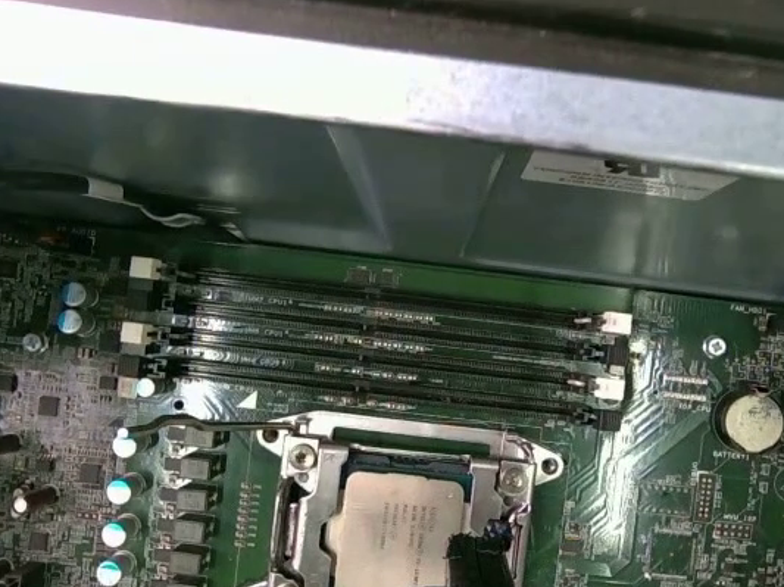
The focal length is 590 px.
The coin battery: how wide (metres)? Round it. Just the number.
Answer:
0.02
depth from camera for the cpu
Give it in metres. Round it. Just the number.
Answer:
0.19
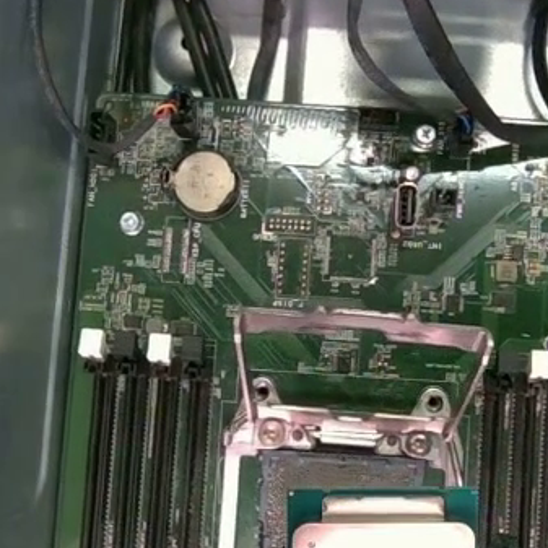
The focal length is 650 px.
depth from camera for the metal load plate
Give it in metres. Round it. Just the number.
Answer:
0.21
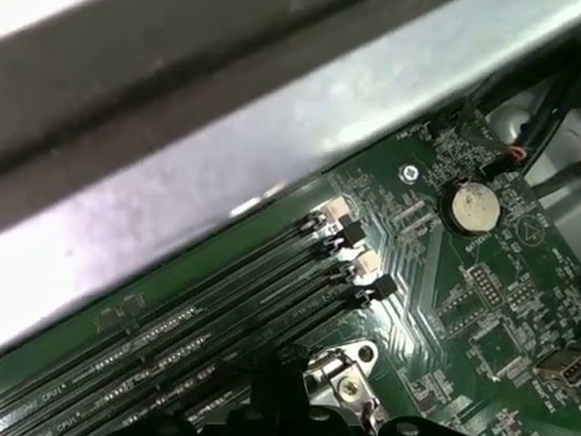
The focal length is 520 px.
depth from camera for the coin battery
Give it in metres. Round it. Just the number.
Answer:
0.20
